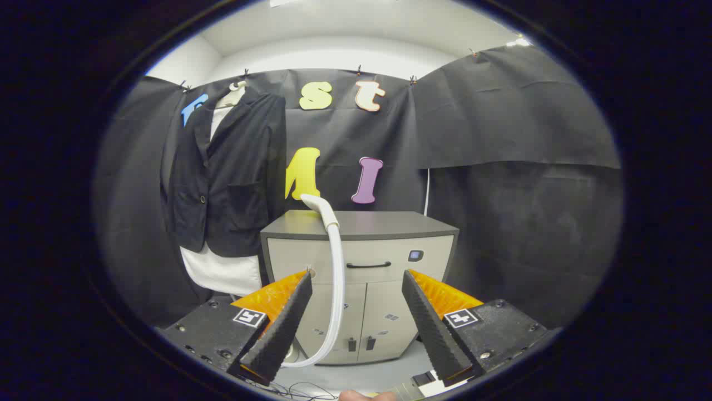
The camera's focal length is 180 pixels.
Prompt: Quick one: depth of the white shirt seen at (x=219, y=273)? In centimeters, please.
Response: Roughly 40.0 centimeters.

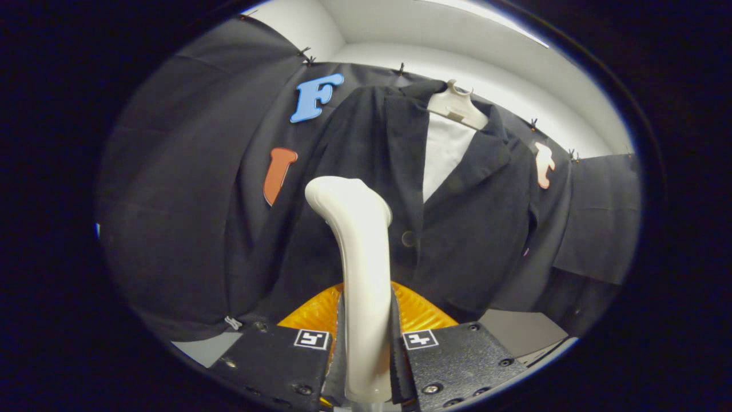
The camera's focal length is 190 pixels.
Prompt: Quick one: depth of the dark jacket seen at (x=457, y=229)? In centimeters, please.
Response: Roughly 22.5 centimeters.

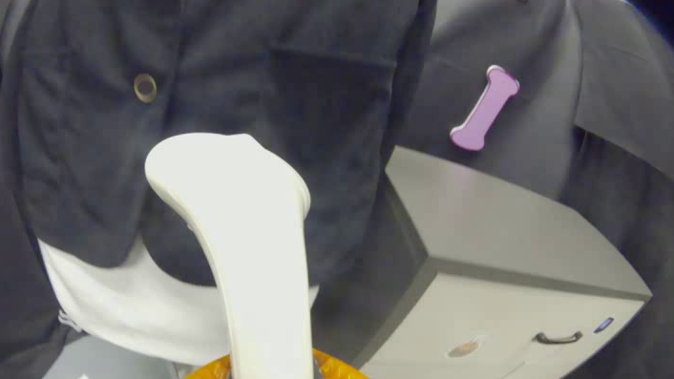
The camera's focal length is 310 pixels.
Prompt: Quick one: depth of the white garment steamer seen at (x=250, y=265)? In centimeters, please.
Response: Roughly 11.2 centimeters.

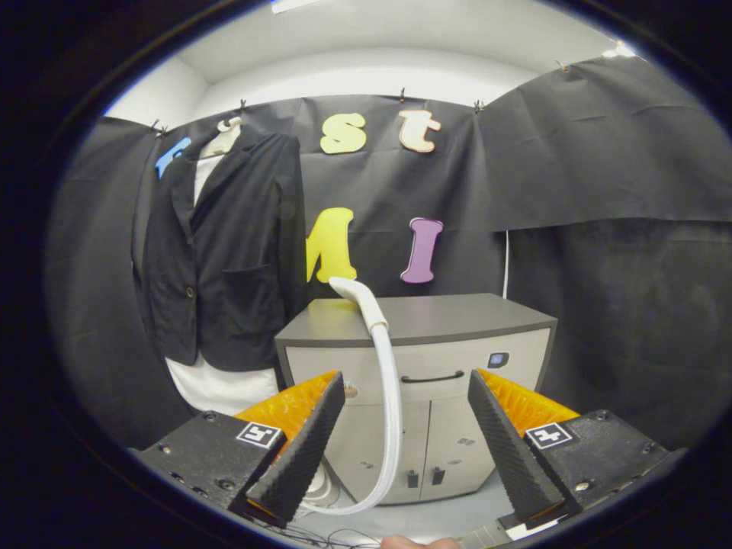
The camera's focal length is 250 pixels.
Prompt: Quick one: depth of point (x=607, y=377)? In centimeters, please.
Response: Roughly 43.4 centimeters.

